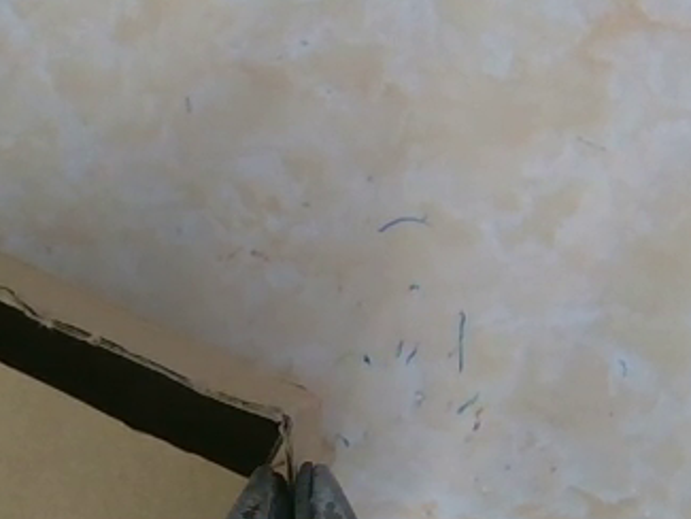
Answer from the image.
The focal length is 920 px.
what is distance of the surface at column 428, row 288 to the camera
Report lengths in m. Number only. 0.381
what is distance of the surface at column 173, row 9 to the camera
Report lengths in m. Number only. 0.409
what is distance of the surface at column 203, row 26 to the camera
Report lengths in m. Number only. 0.407
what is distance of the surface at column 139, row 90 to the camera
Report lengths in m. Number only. 0.401
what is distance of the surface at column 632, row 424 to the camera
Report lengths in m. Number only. 0.368
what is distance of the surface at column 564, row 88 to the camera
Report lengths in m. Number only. 0.400
